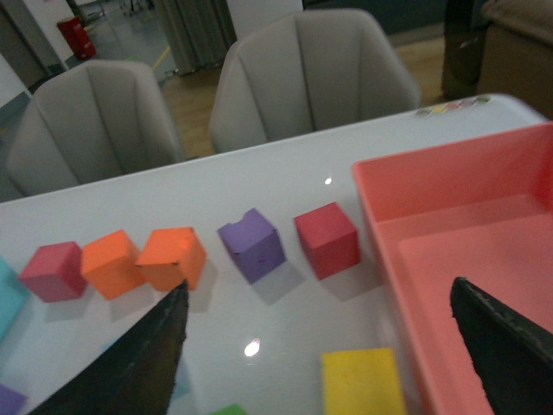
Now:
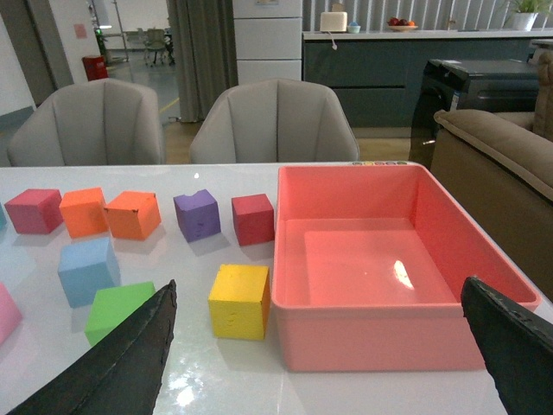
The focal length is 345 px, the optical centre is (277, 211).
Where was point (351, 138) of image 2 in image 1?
[405, 75]
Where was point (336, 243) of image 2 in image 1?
[445, 254]
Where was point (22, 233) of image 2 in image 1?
[50, 302]
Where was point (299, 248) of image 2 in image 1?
[398, 271]
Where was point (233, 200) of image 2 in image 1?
[297, 220]
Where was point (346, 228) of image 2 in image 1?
[451, 226]
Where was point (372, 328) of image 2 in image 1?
out of view
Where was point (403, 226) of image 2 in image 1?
[528, 207]
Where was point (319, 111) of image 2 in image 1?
[356, 48]
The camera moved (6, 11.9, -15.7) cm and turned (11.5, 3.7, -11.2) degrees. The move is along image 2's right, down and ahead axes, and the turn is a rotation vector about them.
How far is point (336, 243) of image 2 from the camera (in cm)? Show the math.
Same point in image 1: (445, 254)
Lens distortion: small
With the camera's turn undone = (445, 254) rotated by (-11.5, -3.7, 11.2) degrees = (408, 356)
Shift in y = 356 - 243 = 113 px
Pixels from centre = 356 - 211 = 145 px
Depth = (focal length * move down - pixels from centre * move ahead) / shift = (345 * 11.9 - 145 * (-15.7)) / 113 = (4105.5 - (-2276.5)) / 113 = 6382 / 113 = 56.5 cm
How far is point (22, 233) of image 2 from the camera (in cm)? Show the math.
Same point in image 1: (50, 302)
Lens distortion: small
With the camera's turn undone = (50, 302) rotated by (-11.5, -3.7, 11.2) degrees = (-22, 332)
Shift in y = 332 - 233 = 99 px
Pixels from centre = 332 - 211 = 121 px
Depth = (focal length * move down - pixels from centre * move ahead) / shift = (345 * 11.9 - 121 * (-15.7)) / 99 = (4105.5 - (-1899.7)) / 99 = 6005.2 / 99 = 60.7 cm
